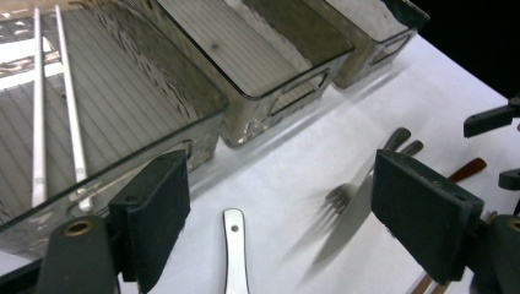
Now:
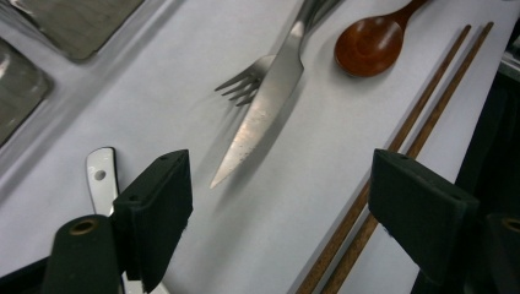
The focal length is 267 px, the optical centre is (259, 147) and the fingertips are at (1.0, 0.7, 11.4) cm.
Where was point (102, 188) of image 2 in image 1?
[235, 238]
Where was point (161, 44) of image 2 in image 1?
[283, 152]
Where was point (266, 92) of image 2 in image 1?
[352, 210]
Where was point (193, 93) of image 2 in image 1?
[297, 192]
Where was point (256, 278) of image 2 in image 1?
out of view
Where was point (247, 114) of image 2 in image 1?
[336, 221]
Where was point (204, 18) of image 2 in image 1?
[312, 145]
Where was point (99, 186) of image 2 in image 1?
[233, 237]
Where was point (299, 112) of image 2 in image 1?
[364, 230]
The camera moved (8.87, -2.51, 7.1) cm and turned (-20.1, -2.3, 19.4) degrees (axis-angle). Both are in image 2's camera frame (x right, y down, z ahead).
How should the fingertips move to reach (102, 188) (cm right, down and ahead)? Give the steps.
In image 1: (235, 238)
Lens distortion: small
Corrected for the turn = (235, 238) rotated by (20.1, 2.3, -19.4) degrees = (261, 143)
Parallax in x = 261 − 102 = 159 px
Pixels from centre = 261 − 259 = 2 px
Depth = (focal length × move right − pixels from centre × move ahead) ÷ parallax = (267 × 8.87 − 2 × 7.1) ÷ 159 = (2368.29 − 14.2) ÷ 159 = 2354.09 ÷ 159 = 14.8 cm
Right of the camera = (x − centre x) × depth ÷ focal length = (102 − 259) × 14.8 ÷ 267 = -8.7 cm
Down from the camera = (y − centre y) × depth ÷ focal length = (188 − 147) × 14.8 ÷ 267 = 2.3 cm
From the fingertips = (right, down, depth) − fingertips = (-8.7, 2.3, 14.8) − (1.0, 0.7, 11.4) = (-9.7, 1.6, 3.4) cm
Between the fingers? no
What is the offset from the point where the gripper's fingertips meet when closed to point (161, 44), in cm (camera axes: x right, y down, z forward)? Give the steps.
In image 1: (283, 152)
Lens distortion: small
Corrected for the turn = (283, 152) rotated by (20.1, 2.3, -19.4) degrees = (279, 46)
Parallax in x = 279 − 161 = 118 px
Pixels from centre = 279 − 259 = 20 px
Depth = (focal length × move right − pixels from centre × move ahead) ÷ parallax = (267 × 8.87 − 20 × 7.1) ÷ 118 = (2368.29 − 142) ÷ 118 = 2226.29 ÷ 118 = 18.9 cm
Right of the camera = (x − centre x) × depth ÷ focal length = (161 − 259) × 18.9 ÷ 267 = -6.9 cm
Down from the camera = (y − centre y) × depth ÷ focal length = (44 − 147) × 18.9 ÷ 267 = -7.3 cm
From the fingertips = (right, down, depth) − fingertips = (-6.9, -7.3, 18.9) − (1.0, 0.7, 11.4) = (-7.9, -8.0, 7.5) cm
Between the fingers? no
